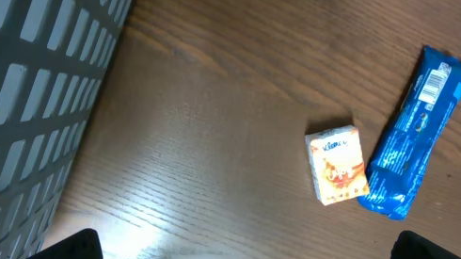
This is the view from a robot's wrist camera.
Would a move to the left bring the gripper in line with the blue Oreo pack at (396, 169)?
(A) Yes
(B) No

B

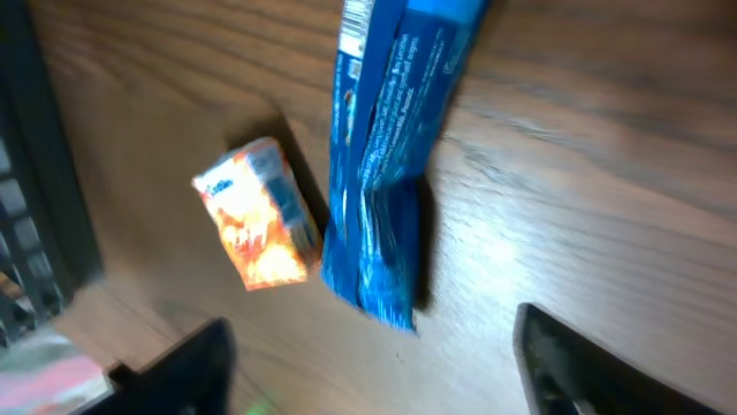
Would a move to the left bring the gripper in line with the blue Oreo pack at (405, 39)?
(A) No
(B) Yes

A

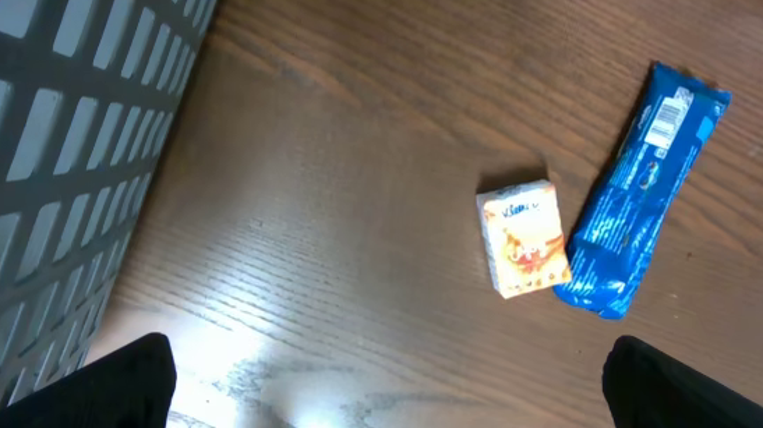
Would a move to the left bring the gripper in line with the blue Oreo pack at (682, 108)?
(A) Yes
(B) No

B

